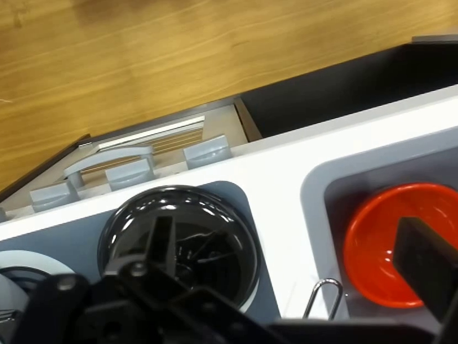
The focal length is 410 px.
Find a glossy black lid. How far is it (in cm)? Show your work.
Pixel: (218, 257)
Endpoints: (109, 220), (260, 256)
Size in the image = sqrt((260 - 109)^2 + (256 - 220)^2) = 155 px
Physical size: about 11.3 cm
Depth = focal length * physical size / size in the image = 410 * 11.3 / 155 = 29.9 cm
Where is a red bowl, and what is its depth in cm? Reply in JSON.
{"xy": [426, 200], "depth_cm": 31.1}
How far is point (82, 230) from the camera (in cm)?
29.6
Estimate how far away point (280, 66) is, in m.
0.73
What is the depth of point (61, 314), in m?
0.10
